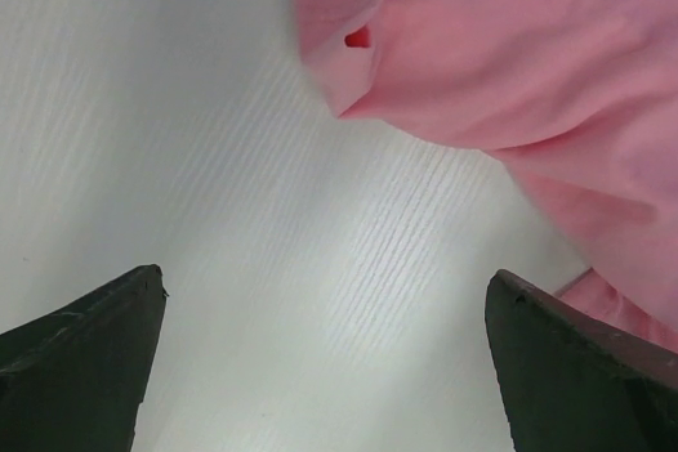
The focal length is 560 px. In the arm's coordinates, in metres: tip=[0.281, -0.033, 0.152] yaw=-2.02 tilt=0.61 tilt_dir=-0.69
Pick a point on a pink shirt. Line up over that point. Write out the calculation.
Pink shirt: at (639, 97)
Where the gripper would land: (273, 176)
Gap right in the image ≈ 0.195 m
Gap up in the image ≈ 0.037 m
Image right, in the arm's axes = (cos(yaw), sin(yaw)) = (cos(-2.02), sin(-2.02)) = (-0.434, -0.901)
Image up, in the arm's axes = (-sin(yaw), cos(yaw)) = (0.901, -0.434)
Move = gap right * image right + gap up * image up = 0.195 * (-0.434, -0.901) + 0.037 * (0.901, -0.434) = (-0.051, -0.192) m
Target = tip + move = (0.281, -0.033) + (-0.051, -0.192) = (0.230, -0.225) m
Length of the move = sqrt((-0.051)^2 + (-0.192)^2) = 0.199 m
Lined up before the move (within 0.02 m)? 0.199 >= 0.02, so no
